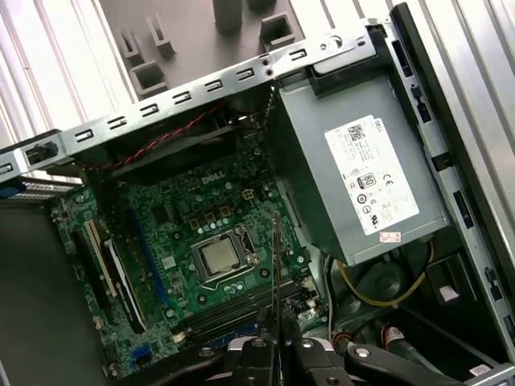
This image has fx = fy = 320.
For the CPU socket at (x=219, y=255), the width is 6 cm.
Taking depth into account, the green motherboard at (x=188, y=236) and the CPU socket at (x=219, y=255) are 4 cm apart.
